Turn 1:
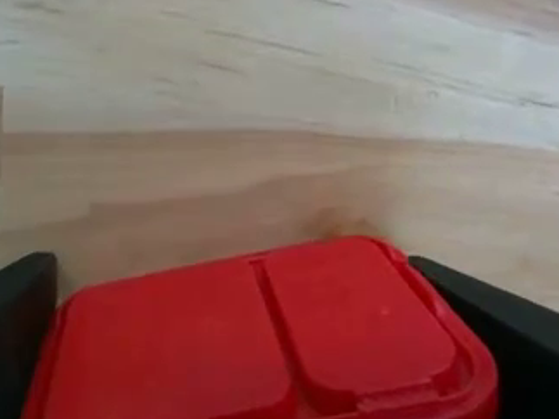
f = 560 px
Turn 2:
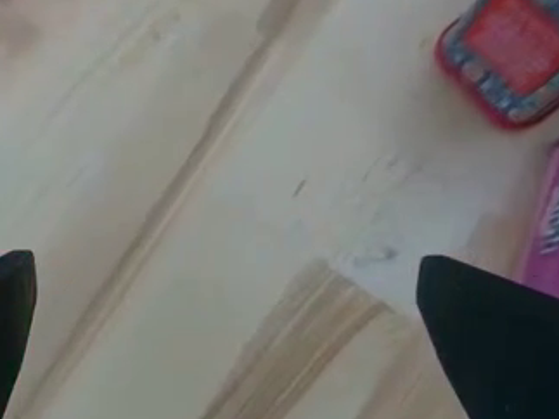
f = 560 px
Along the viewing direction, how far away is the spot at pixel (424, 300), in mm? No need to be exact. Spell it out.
one hundred fourteen millimetres
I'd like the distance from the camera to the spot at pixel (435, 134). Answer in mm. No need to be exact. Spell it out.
two hundred twenty-two millimetres
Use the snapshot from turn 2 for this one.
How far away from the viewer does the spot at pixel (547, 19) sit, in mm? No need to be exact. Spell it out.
one hundred sixty-four millimetres
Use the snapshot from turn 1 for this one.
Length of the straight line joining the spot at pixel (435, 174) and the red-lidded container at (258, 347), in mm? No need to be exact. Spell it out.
forty-two millimetres
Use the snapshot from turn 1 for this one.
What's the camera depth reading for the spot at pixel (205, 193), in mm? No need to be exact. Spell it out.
ninety-one millimetres
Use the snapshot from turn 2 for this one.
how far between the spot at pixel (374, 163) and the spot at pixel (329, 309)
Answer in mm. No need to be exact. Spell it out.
fifty-seven millimetres
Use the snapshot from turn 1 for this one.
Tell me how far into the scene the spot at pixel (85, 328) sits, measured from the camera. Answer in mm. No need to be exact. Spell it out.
eighty-two millimetres
